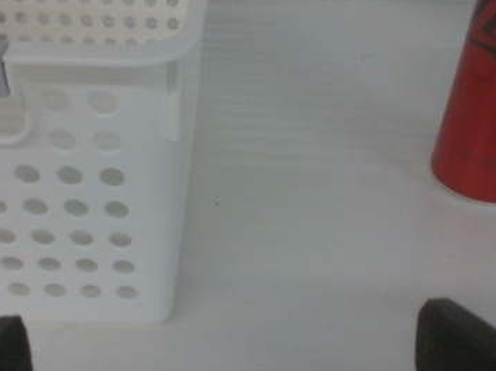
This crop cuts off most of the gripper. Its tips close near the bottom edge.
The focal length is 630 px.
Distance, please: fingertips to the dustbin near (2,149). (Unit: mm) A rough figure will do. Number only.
125
